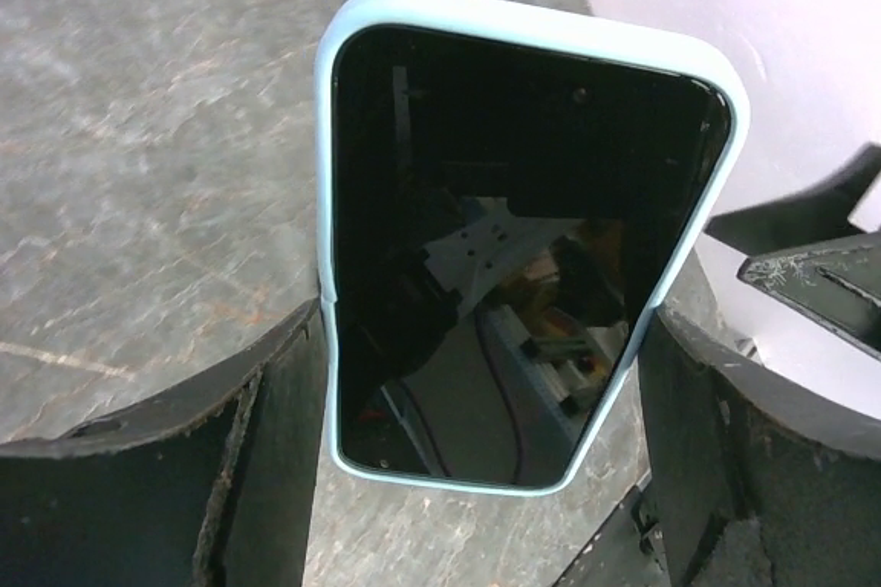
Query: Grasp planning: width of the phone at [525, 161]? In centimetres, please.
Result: 7.4 cm.
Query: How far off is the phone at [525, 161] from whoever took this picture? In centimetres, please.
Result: 11.2 cm.
